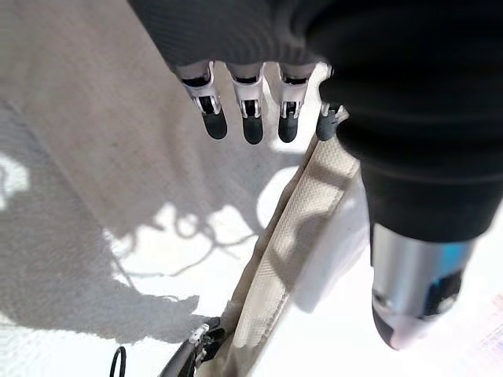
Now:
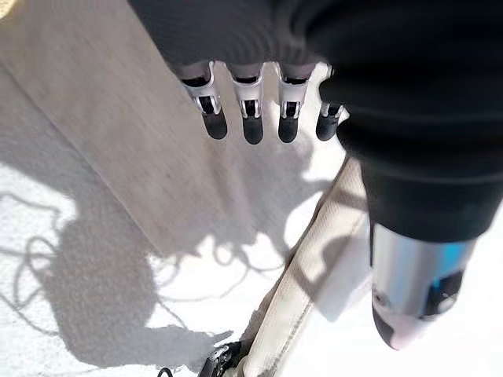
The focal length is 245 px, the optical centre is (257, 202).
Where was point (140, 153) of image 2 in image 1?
[86, 119]
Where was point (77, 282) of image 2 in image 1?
[14, 257]
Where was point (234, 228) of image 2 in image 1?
[187, 202]
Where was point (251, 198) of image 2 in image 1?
[205, 172]
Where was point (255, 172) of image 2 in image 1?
[209, 145]
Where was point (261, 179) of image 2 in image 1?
[216, 152]
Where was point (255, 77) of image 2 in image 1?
on the gripper
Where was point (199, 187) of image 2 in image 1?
[149, 158]
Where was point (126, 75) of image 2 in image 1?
[73, 35]
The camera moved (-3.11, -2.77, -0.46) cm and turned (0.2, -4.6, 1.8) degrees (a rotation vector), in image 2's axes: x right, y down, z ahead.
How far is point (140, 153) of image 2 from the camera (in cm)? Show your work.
Match in image 1: (86, 119)
Lens distortion: small
Without the rotation = (86, 119) rotated by (-0.2, 4.6, -1.8) degrees = (112, 129)
Disparity in x = 112 - 140 = -28 px
Pixels from centre = 112 - 257 = -145 px
Depth = (focal length × move right - pixels from centre × move ahead) / disparity = (245 × (-3.11) - (-145) × (-0.46)) / (-28) = (-761.95 - 66.7) / (-28) = -828.65 / (-28) = 29.6 cm
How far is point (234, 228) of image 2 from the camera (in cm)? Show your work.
Match in image 1: (187, 202)
Lens distortion: small
Without the rotation = (187, 202) rotated by (-0.2, 4.6, -1.8) degrees = (208, 205)
Disparity in x = 208 - 234 = -26 px
Pixels from centre = 208 - 257 = -49 px
Depth = (focal length × move right - pixels from centre × move ahead) / disparity = (245 × (-3.11) - (-49) × (-0.46)) / (-26) = (-761.95 - 22.54) / (-26) = -784.49 / (-26) = 30.2 cm
